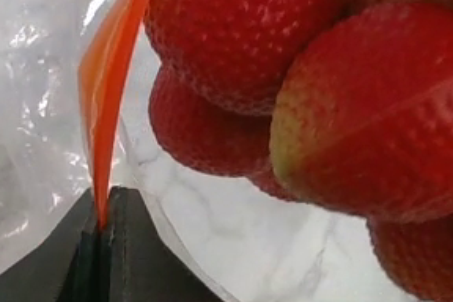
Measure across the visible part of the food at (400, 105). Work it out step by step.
Physical size ≈ 3.2 cm
Edge pixels: (376, 219), (423, 4)
Apparent size = √((423 − 376)² + (219 − 4)²) = 220 px
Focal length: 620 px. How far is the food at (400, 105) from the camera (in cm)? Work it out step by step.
Distance from the camera = focal length × physical size / apparent size = 620 × 3.2 / 220 = 9.0 cm
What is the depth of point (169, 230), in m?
0.307
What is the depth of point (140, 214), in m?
0.122
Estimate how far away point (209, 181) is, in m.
0.331
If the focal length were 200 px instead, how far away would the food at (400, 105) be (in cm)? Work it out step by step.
Distance from the camera = focal length × physical size / apparent size = 200 × 3.2 / 220 = 2.9 cm
